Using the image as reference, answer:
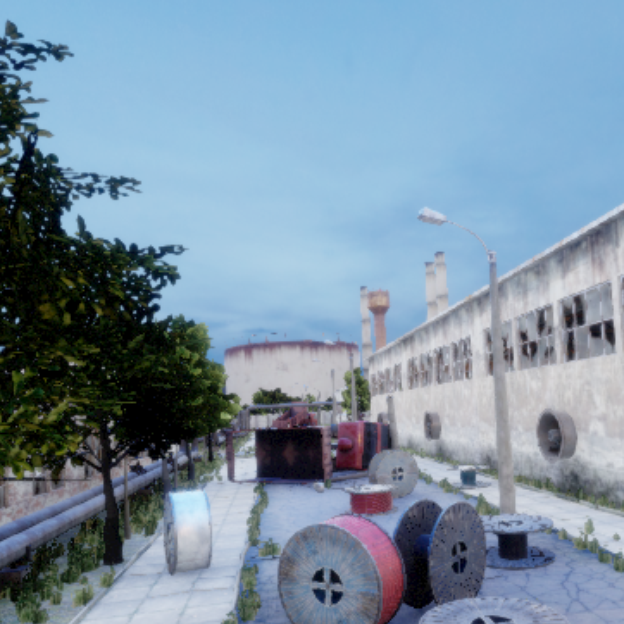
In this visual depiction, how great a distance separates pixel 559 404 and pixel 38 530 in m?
18.7

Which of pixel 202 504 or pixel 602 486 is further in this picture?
pixel 602 486

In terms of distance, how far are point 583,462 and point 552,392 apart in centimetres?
348

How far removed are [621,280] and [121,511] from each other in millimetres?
22092

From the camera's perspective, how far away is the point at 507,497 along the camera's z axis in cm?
1639

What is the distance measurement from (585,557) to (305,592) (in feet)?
25.0

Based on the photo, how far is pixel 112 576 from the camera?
13.1 meters

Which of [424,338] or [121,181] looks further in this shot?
[424,338]

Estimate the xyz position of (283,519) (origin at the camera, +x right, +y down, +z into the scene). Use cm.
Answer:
(-101, 787, 2023)

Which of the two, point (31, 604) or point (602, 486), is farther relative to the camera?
point (602, 486)

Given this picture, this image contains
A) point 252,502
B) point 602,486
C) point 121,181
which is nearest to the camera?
point 121,181

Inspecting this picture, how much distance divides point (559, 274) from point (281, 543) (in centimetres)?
1497

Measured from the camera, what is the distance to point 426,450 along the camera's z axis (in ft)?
136

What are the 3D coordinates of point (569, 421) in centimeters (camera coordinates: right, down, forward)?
(1025, 436, 2030)

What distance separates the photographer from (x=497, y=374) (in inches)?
677

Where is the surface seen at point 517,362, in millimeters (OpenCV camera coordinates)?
(10033, 2515, 25476)

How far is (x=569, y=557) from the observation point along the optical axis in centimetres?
1226

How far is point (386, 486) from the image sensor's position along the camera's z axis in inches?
814

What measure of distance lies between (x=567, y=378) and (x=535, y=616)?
15.6m

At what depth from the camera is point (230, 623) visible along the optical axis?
984 cm

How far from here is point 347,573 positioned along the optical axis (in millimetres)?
8570

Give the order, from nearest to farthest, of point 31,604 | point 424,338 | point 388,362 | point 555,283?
point 31,604
point 555,283
point 424,338
point 388,362

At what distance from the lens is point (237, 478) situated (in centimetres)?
3523
